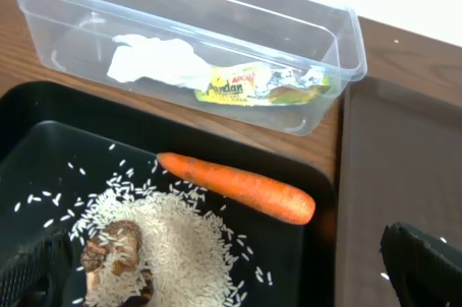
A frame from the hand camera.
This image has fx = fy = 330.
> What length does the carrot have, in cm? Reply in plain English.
13.1 cm end to end.
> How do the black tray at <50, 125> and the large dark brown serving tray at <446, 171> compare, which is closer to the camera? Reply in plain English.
The nearer one is the black tray.
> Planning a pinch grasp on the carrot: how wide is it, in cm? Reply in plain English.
It's about 2.3 cm across.
